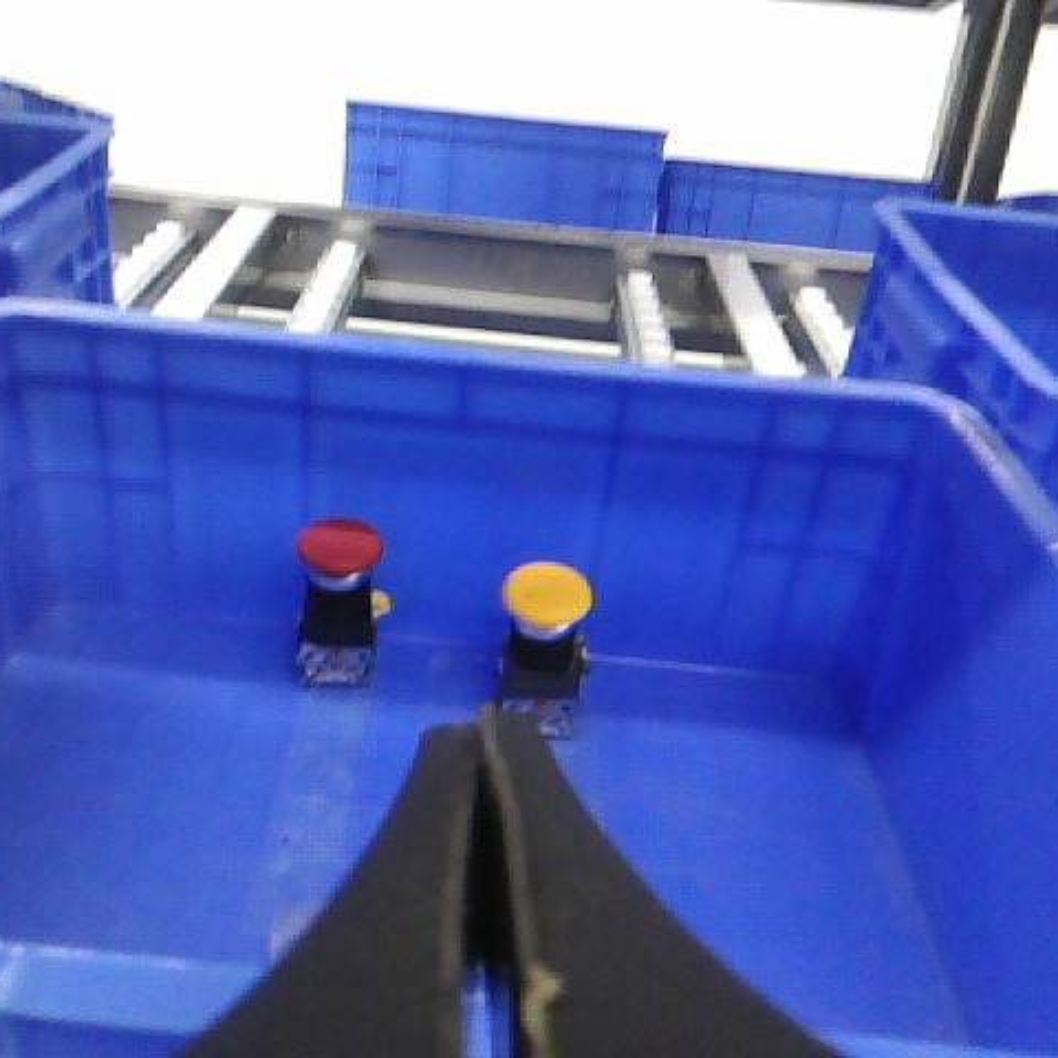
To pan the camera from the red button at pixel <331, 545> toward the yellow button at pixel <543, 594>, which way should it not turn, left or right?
left
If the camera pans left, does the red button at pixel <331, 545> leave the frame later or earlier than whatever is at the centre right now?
later
